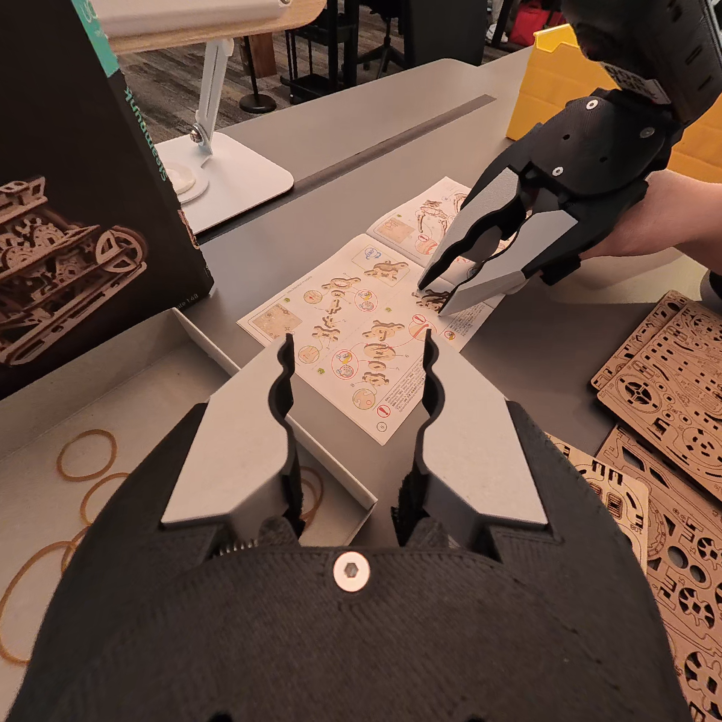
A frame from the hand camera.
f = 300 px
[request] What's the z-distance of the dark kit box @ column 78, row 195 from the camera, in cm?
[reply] 14.2 centimetres
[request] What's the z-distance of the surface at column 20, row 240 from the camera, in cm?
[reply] 13.5 centimetres
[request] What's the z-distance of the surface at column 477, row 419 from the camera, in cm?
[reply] 8.5 centimetres
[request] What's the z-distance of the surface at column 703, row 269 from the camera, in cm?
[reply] 30.5 centimetres
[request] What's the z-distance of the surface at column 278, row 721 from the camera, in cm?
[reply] 3.7 centimetres
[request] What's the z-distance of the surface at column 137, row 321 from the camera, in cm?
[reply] 20.3 centimetres
